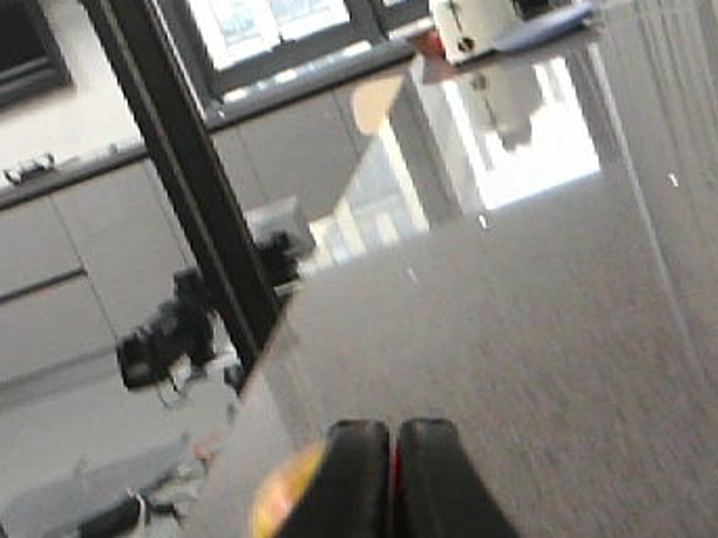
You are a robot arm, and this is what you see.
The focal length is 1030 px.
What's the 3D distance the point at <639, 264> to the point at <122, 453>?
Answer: Roughly 302.8 centimeters
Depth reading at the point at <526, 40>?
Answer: Roughly 208.5 centimeters
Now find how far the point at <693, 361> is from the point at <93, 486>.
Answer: Roughly 301.6 centimeters
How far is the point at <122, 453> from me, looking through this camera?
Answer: Roughly 346.3 centimeters
